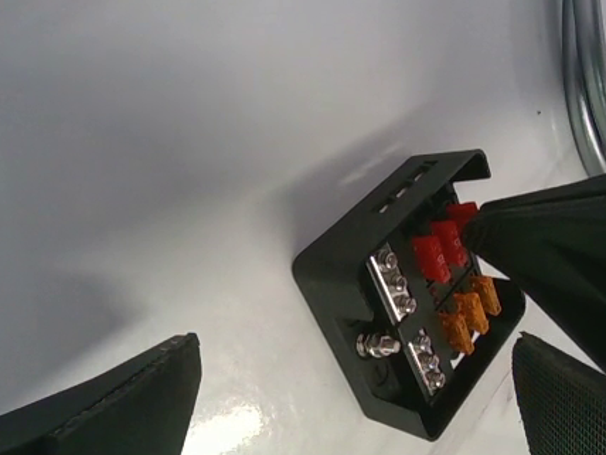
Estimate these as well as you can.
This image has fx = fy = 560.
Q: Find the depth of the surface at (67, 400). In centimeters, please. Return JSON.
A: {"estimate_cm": 10.2}
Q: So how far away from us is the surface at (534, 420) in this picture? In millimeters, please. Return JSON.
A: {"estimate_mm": 122}
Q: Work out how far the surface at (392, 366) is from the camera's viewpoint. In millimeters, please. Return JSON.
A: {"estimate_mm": 205}
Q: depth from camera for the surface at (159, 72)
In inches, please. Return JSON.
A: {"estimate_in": 6.6}
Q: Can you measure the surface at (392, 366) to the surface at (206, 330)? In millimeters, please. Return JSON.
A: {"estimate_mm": 73}
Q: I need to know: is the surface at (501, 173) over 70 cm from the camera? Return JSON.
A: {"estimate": false}
